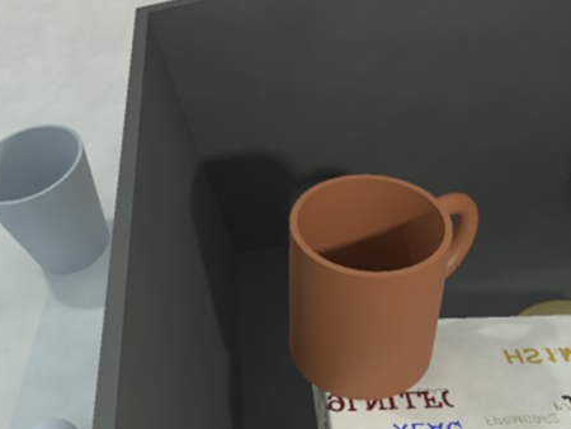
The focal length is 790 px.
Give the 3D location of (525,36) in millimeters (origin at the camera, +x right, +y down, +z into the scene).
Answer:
(151, -112, 493)

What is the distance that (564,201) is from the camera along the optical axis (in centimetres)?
58.5

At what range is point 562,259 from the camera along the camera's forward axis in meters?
0.55

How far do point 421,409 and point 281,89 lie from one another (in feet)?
0.77

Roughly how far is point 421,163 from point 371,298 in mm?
258

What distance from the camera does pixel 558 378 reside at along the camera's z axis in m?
0.38

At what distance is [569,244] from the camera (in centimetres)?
55.6

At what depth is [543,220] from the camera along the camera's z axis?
57.6 centimetres

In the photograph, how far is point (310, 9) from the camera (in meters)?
0.47

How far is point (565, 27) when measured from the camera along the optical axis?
491 millimetres

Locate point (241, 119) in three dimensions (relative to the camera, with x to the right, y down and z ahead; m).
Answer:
(-0.029, -0.062, 0.521)

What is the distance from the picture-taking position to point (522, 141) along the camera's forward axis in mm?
555

